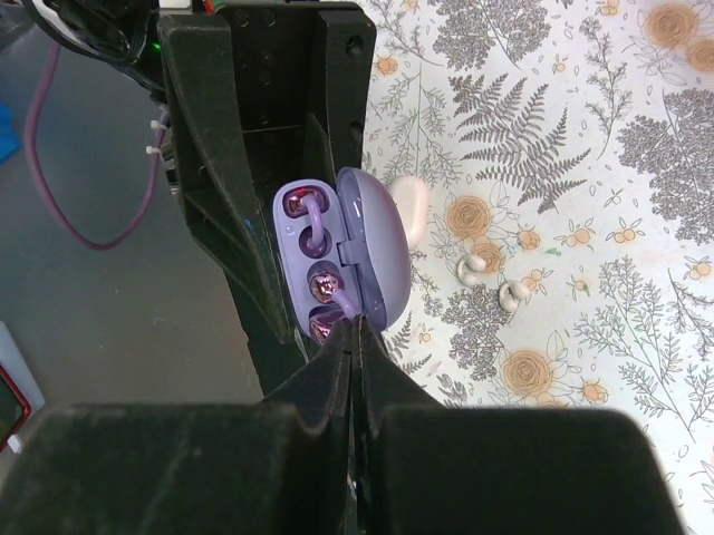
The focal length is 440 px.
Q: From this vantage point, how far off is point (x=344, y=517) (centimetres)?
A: I'd estimate 7.7 centimetres.
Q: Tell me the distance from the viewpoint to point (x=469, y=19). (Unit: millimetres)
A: Roughly 420 millimetres.
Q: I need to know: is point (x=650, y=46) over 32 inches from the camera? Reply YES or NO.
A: NO.
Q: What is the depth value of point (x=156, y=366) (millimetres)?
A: 469 millimetres or so.
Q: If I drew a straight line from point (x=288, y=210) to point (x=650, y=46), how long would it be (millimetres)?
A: Around 394 millimetres, point to point.
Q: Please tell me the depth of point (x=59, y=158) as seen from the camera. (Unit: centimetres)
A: Somewhere near 52.8 centimetres.
